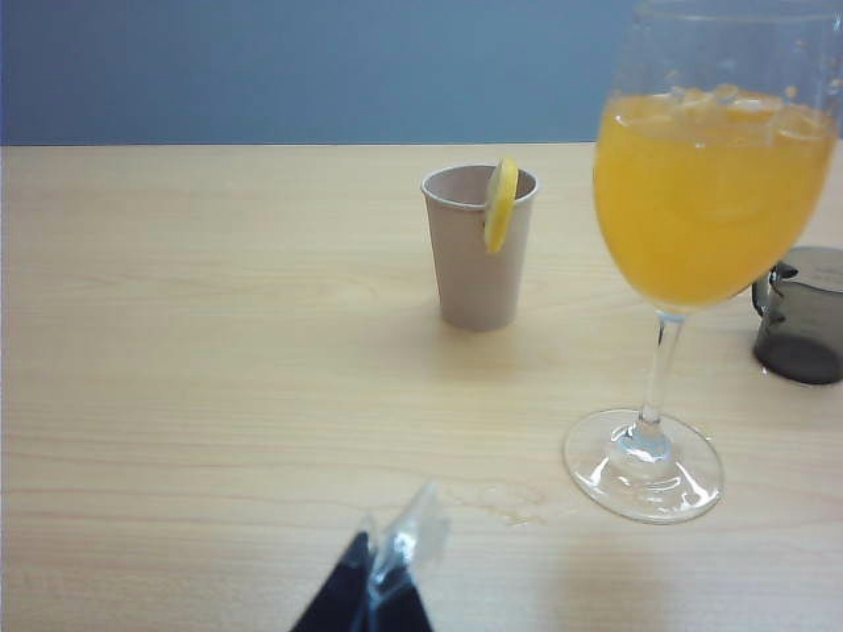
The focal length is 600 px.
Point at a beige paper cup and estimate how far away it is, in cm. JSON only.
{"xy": [477, 250], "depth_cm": 35.4}
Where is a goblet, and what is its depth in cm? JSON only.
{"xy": [698, 263], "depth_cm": 20.2}
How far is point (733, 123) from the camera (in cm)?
18.0
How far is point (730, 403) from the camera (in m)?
0.328
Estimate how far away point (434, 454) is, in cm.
30.1
